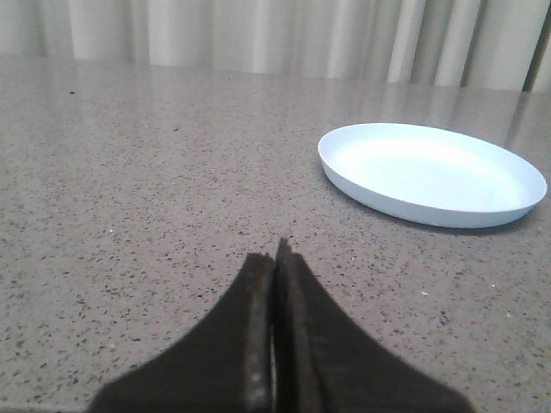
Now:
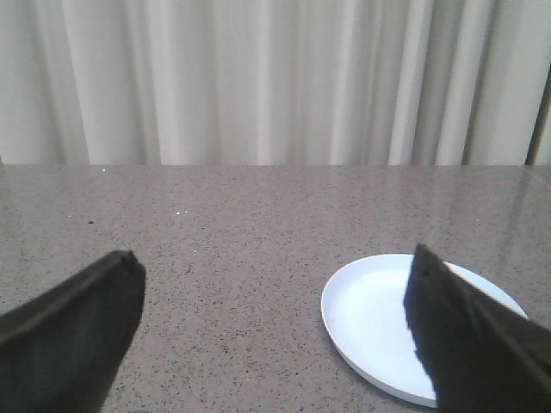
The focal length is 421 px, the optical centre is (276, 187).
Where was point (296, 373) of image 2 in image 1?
[289, 199]
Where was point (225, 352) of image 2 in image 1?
[215, 181]
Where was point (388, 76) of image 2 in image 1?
out of view
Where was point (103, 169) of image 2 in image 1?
[88, 63]
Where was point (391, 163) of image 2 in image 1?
[389, 80]
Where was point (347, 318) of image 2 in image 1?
[344, 168]
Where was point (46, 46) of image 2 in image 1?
out of view
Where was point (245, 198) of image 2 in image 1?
[238, 90]
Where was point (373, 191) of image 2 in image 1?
[371, 95]
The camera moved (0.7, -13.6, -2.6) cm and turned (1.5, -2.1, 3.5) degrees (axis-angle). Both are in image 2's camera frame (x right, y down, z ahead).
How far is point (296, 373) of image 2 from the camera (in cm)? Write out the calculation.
Same point in image 1: (289, 199)
Lens distortion: small
Without the rotation = (289, 199) rotated by (-1.5, 2.1, -3.5) degrees = (306, 209)
Disparity in y = 209 - 373 = -164 px
Pixels from centre = 209 - 187 = 22 px
Depth = (focal length × move down - pixels from centre × move ahead) / disparity = (421 × (-13.6) - 22 × (-2.6)) / (-164) = (-5725.6 - (-57.2)) / (-164) = -5668.4 / (-164) = 34.6 cm
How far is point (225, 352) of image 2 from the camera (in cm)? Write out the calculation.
Same point in image 1: (215, 181)
Lens distortion: small
Without the rotation = (215, 181) rotated by (-1.5, 2.1, -3.5) degrees = (231, 195)
Disparity in y = 195 - 352 = -157 px
Pixels from centre = 195 - 187 = 8 px
Depth = (focal length × move down - pixels from centre × move ahead) / disparity = (421 × (-13.6) - 8 × (-2.6)) / (-157) = (-5725.6 - (-20.8)) / (-157) = -5704.8 / (-157) = 36.3 cm
